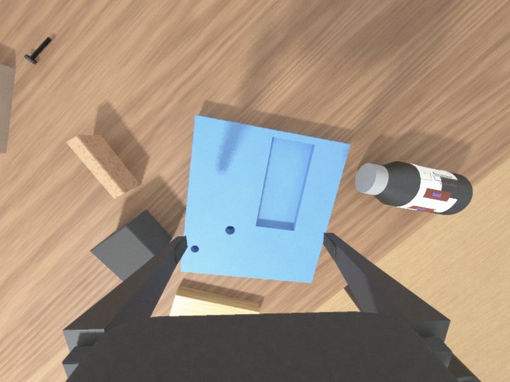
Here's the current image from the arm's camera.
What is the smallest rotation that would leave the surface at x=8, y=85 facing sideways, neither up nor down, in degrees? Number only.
0
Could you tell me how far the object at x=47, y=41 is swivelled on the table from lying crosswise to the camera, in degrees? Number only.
40
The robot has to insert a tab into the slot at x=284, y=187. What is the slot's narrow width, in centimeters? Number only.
4.3
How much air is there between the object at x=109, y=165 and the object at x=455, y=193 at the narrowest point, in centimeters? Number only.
22.2
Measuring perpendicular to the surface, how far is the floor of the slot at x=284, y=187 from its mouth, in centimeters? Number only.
0.7
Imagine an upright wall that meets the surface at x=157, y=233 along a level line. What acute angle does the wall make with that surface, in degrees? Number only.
0
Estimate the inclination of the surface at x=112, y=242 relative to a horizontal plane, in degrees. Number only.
0
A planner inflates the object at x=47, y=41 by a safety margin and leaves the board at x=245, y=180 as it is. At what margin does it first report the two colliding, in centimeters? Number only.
12.7
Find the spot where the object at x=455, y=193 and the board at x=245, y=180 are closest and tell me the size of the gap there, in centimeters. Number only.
1.9
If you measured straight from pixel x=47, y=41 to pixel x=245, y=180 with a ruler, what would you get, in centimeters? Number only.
19.8
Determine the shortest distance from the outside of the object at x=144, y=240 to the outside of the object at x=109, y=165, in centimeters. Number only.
2.3
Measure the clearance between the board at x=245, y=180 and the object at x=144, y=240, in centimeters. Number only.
1.4
